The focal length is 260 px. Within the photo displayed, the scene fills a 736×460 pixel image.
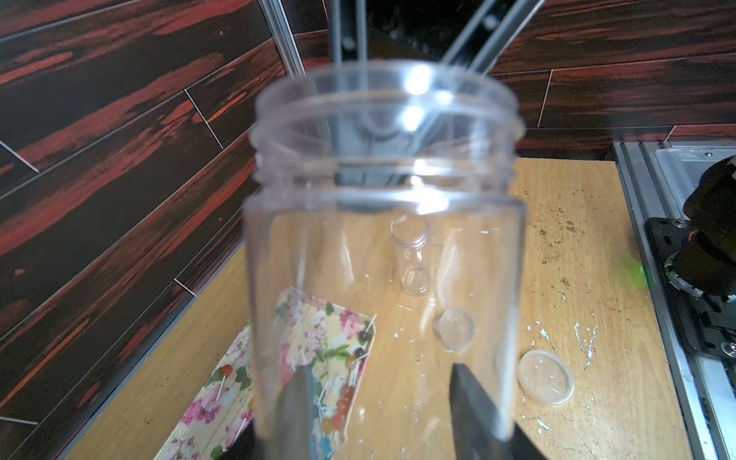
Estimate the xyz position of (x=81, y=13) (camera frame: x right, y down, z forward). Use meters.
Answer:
(-0.373, -0.258, 0.326)

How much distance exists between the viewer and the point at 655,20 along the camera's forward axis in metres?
0.402

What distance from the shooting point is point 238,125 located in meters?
0.540

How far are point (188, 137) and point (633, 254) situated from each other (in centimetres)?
74.1

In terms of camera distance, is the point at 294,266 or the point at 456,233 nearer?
the point at 294,266

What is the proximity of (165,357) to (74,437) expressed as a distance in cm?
13.0

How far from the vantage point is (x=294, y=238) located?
0.196ft

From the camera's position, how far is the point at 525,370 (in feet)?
1.023

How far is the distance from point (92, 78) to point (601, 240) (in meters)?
0.759

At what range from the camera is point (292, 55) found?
24.52 inches

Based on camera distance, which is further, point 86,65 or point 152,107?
point 152,107

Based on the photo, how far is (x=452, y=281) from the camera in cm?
8.8

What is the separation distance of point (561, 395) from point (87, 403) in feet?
2.104

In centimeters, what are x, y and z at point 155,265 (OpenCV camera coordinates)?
(-37.3, 5.1, 43.3)

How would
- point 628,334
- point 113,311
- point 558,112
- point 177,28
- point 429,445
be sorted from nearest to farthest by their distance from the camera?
point 429,445, point 628,334, point 113,311, point 177,28, point 558,112

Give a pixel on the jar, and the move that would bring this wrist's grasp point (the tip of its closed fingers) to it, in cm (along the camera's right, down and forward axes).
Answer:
(381, 239), offset (0.1, -4.8, -1.5)

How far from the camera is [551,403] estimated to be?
0.286 metres

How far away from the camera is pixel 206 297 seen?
47.6cm
